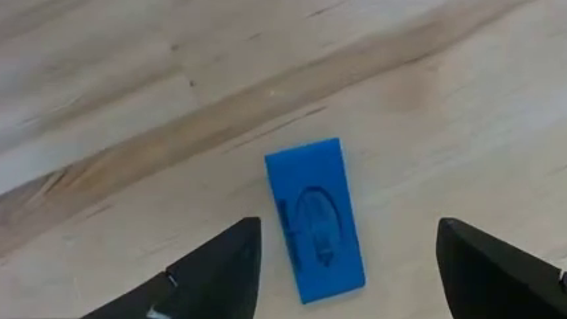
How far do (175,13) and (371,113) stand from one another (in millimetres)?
53

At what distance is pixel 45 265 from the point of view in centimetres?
11.7

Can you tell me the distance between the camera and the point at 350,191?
11.9cm

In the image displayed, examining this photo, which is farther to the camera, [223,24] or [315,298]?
[315,298]

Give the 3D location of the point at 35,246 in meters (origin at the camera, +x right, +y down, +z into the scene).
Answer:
(-0.064, 0.023, 0.115)

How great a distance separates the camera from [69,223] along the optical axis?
4.48 inches

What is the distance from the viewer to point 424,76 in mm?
110

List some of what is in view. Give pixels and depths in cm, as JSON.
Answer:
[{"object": "blue block", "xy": [315, 220], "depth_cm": 11.6}]

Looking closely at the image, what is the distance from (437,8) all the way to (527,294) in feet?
0.234

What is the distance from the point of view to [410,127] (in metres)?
0.114

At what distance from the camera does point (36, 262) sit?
0.382 ft

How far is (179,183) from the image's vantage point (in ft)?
0.371

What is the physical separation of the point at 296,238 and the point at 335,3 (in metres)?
0.062

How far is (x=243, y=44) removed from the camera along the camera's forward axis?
103 mm

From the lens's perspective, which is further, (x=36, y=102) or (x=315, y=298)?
(x=315, y=298)

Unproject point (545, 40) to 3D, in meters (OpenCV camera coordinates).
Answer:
(0.070, -0.032, 0.110)

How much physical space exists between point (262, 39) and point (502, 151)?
0.075 meters
